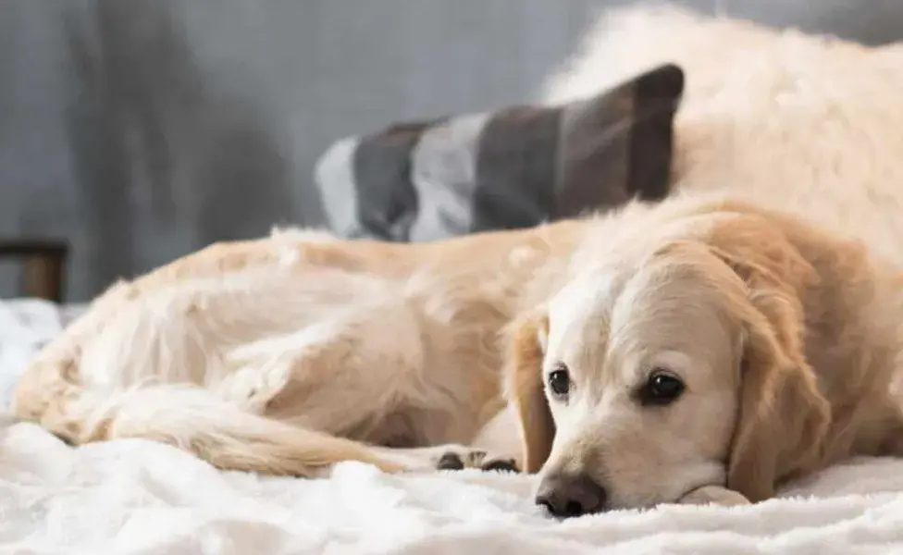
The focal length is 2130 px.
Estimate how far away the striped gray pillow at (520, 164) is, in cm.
191.8
